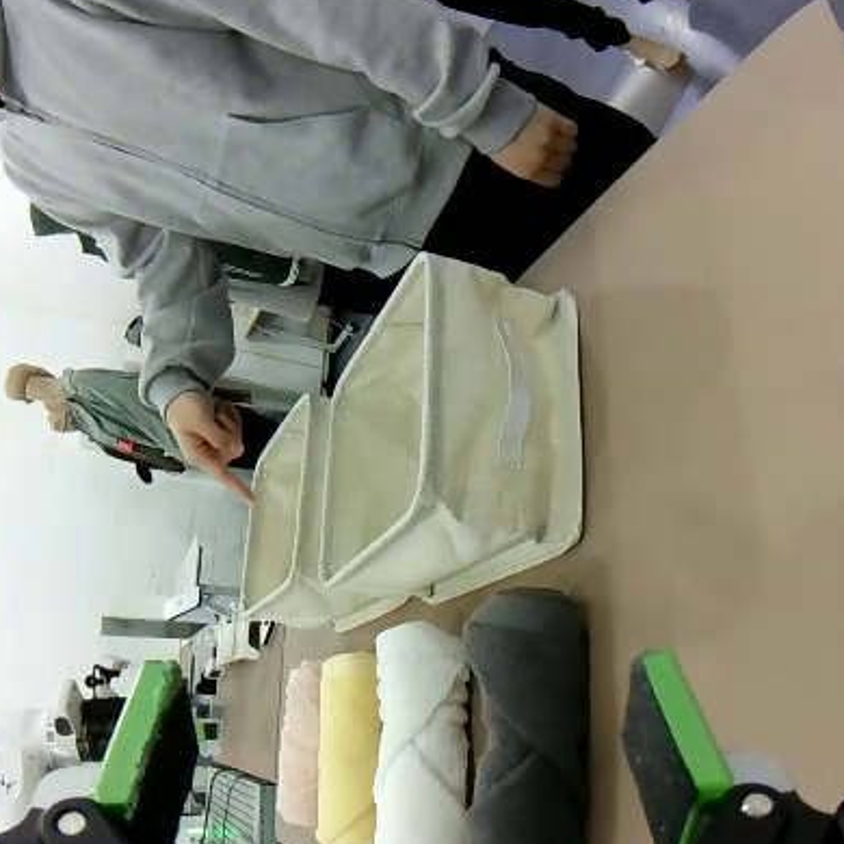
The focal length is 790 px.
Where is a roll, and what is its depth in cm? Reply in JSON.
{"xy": [425, 678], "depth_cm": 63.9}
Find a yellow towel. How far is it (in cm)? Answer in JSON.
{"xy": [347, 760], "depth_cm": 78.4}
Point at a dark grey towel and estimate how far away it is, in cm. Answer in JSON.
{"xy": [524, 639], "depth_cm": 50.7}
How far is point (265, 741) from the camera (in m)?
2.13
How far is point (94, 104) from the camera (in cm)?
65.5
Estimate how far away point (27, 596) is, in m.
4.96
